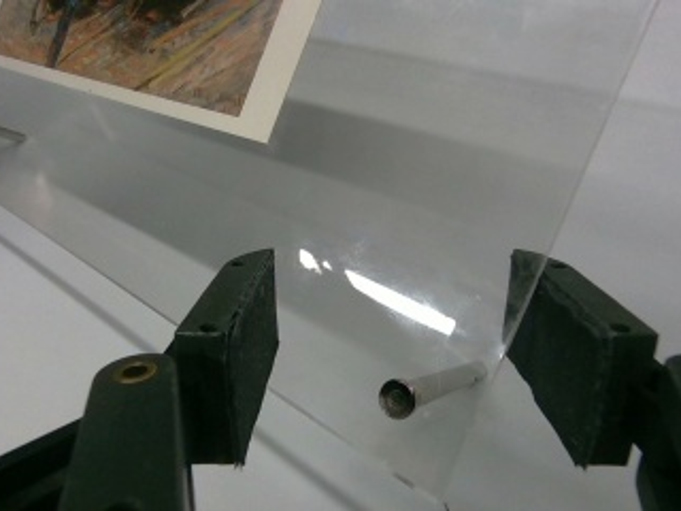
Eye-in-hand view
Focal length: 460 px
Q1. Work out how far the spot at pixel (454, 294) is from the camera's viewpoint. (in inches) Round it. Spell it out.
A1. seven inches

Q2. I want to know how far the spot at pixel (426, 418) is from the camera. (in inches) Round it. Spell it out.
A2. six inches

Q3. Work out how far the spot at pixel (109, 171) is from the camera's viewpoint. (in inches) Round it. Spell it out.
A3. ten inches

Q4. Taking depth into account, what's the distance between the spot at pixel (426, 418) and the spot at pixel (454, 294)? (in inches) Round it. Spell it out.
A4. two inches

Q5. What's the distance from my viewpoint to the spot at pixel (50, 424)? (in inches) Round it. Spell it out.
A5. seven inches

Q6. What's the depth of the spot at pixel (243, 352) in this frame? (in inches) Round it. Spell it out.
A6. three inches

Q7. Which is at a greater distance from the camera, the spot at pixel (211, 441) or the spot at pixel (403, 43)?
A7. the spot at pixel (403, 43)

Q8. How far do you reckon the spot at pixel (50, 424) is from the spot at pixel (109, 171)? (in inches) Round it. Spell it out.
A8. five inches

